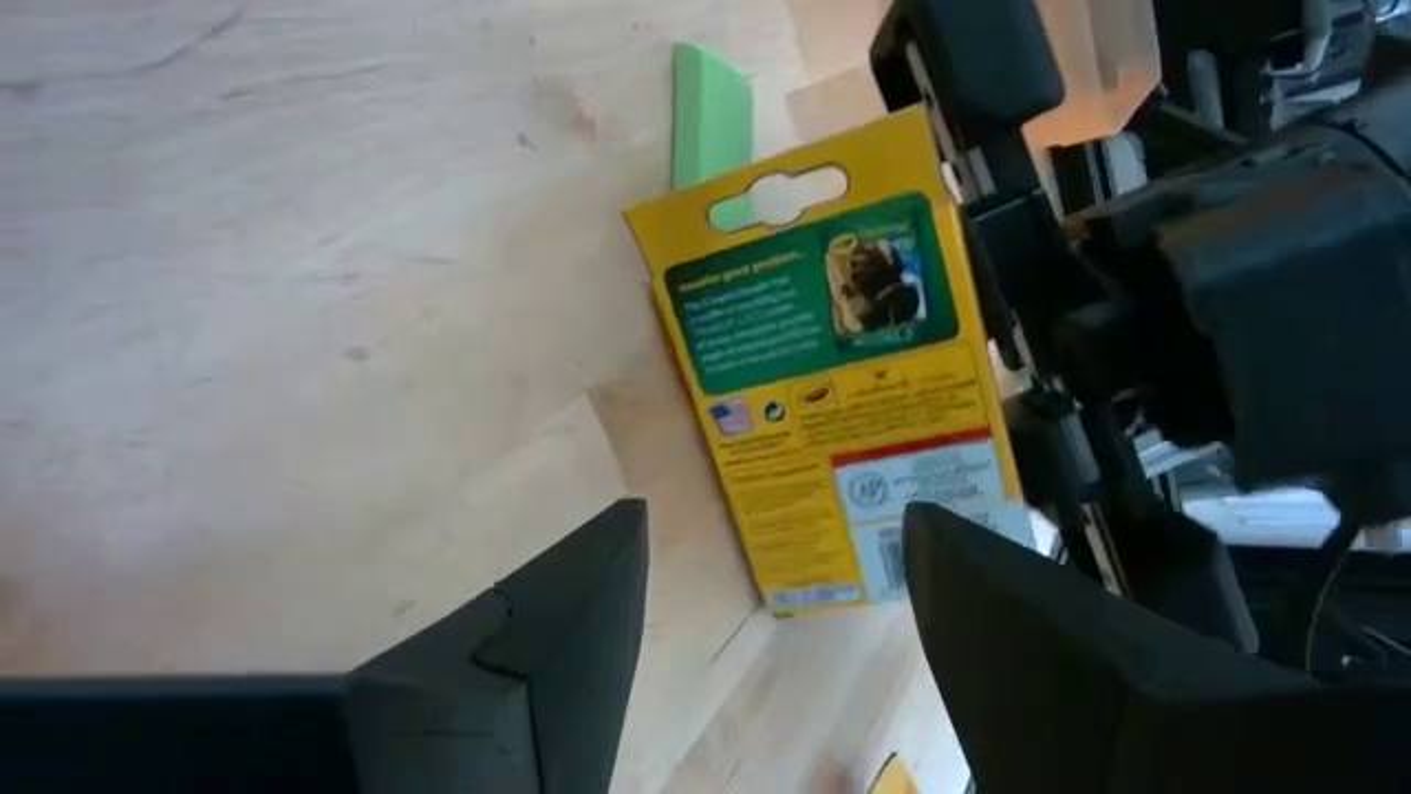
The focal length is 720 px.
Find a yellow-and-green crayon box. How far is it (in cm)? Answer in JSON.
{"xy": [821, 309], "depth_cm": 16.4}
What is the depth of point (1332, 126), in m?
0.165
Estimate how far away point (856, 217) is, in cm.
15.5
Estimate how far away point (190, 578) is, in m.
0.102
